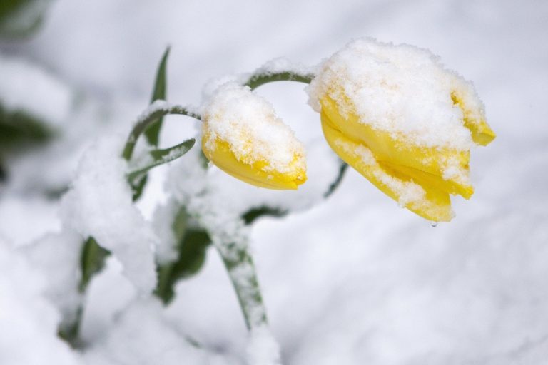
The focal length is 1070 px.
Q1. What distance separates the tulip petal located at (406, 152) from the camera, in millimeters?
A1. 341 millimeters.

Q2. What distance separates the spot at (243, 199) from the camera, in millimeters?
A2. 461 millimeters.

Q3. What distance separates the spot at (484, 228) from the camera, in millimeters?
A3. 511 millimeters.

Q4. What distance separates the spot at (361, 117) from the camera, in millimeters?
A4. 345 millimeters.

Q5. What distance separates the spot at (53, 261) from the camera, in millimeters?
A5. 463 millimeters.

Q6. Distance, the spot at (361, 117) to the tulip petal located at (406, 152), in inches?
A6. 0.7 inches.

